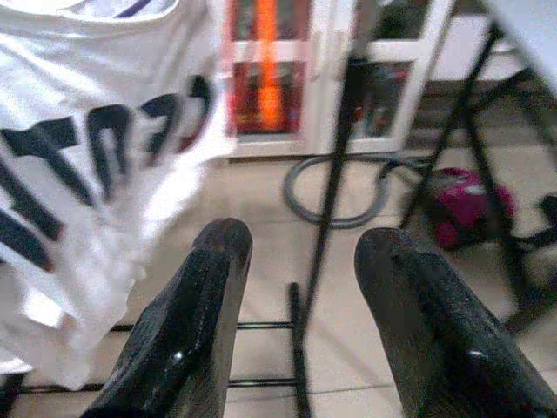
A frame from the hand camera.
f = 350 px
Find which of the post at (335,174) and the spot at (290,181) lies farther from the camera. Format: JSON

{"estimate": "spot at (290,181)"}

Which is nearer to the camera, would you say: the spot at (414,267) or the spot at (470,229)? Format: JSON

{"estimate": "spot at (414,267)"}

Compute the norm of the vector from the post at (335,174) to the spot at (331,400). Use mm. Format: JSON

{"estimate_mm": 541}

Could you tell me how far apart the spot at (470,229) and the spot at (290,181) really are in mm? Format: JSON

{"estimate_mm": 538}

